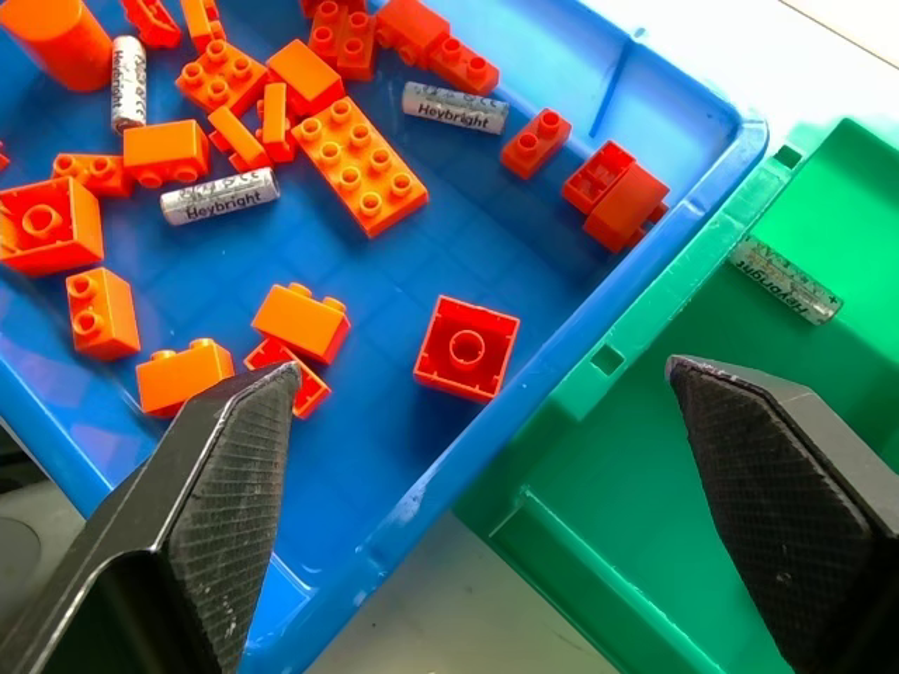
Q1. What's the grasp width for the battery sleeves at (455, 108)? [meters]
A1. roughly 0.014 meters

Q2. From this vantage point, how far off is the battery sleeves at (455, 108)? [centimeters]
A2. The camera is 23.6 centimeters from the battery sleeves at (455, 108).

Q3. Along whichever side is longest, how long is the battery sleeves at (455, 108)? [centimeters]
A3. I'd put the battery sleeves at (455, 108) at 4.6 centimeters.

